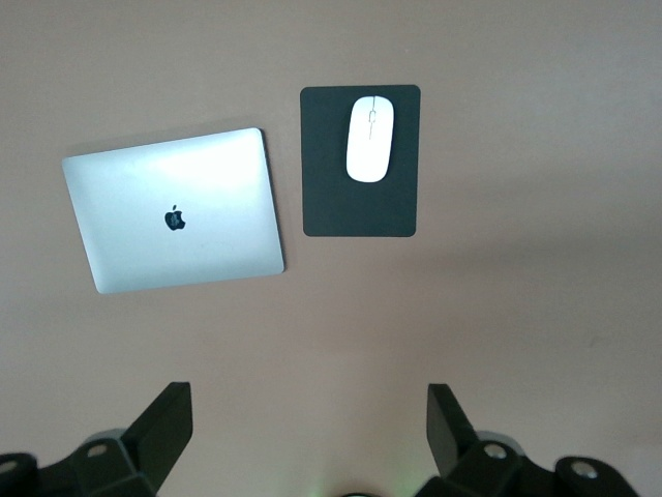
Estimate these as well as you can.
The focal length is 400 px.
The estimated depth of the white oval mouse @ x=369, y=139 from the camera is 540 mm.
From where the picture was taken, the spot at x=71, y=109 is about 572 mm away.
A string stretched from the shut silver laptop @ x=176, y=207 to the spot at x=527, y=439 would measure 662 mm.
